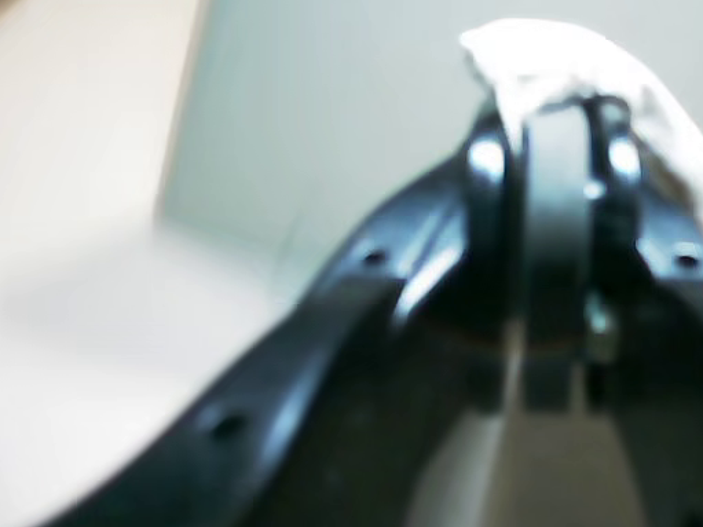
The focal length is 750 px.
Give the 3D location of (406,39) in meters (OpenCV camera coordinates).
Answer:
(0.036, -0.149, 0.490)

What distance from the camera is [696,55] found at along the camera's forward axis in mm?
443

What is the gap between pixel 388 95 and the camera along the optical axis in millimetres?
524

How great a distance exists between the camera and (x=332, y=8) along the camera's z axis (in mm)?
490

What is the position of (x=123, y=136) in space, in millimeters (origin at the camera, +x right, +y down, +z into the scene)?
(-191, -113, 707)

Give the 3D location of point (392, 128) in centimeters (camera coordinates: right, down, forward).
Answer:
(3.1, -9.7, 54.1)

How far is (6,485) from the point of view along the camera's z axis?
513 millimetres

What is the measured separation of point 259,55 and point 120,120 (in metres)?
0.232

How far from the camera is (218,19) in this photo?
1.727ft

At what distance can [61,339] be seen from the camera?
1.894 ft

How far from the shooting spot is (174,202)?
646 millimetres

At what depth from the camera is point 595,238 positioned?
0.309 ft

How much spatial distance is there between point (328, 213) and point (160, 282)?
13.3 cm

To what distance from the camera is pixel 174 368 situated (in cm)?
57.8
